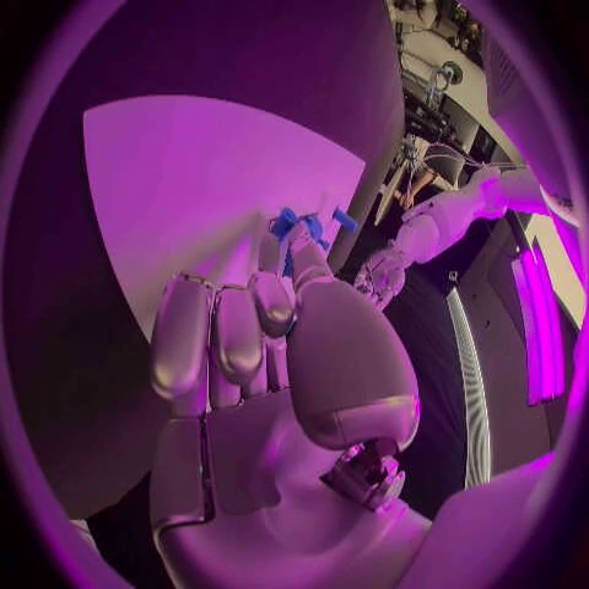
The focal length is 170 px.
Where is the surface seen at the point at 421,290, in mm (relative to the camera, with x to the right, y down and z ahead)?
(1636, -33, 1684)

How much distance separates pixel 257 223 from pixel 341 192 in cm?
19.1

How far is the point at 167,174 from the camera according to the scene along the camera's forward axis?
6.3 cm

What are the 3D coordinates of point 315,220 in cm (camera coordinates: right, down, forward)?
(2.8, -6.5, 17.5)

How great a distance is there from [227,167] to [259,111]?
3.9cm

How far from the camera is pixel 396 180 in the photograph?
47.13 inches

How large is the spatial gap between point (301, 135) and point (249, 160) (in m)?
0.06

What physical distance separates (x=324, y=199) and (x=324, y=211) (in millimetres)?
21

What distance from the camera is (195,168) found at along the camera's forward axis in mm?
75

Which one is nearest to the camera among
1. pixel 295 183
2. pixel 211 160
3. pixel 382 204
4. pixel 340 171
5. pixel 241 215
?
pixel 211 160

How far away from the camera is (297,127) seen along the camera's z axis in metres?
0.12

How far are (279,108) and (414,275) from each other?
7.711 feet

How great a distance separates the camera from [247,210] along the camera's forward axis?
0.409ft

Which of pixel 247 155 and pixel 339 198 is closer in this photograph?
pixel 247 155

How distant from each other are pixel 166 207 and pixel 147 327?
0.234ft

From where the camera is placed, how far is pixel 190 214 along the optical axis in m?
0.09

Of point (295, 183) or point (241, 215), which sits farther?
point (295, 183)

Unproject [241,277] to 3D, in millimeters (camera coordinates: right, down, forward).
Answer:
(-51, -13, 164)

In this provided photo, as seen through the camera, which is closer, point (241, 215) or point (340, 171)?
point (241, 215)

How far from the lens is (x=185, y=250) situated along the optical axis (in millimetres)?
97

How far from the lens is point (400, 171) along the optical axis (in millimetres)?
1145

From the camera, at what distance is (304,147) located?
13.6 centimetres

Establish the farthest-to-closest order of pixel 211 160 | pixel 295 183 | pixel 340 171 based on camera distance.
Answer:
pixel 340 171 > pixel 295 183 > pixel 211 160
